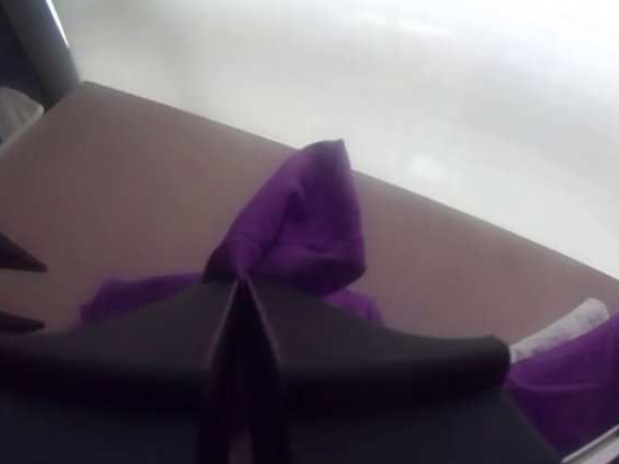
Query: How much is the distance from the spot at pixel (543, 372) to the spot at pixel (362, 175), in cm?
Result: Approximately 33.7 centimeters.
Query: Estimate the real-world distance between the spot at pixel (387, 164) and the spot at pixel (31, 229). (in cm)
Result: Looks like 60.6 centimeters.
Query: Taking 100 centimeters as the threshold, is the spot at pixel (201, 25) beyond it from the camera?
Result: No.
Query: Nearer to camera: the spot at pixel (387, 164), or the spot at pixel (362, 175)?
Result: The spot at pixel (362, 175).
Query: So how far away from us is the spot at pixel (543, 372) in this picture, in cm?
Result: 26.6 centimeters.
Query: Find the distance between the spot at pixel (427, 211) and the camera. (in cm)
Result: About 46.3 centimeters.
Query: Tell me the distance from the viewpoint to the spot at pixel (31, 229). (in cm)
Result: Estimated at 48.7 centimeters.
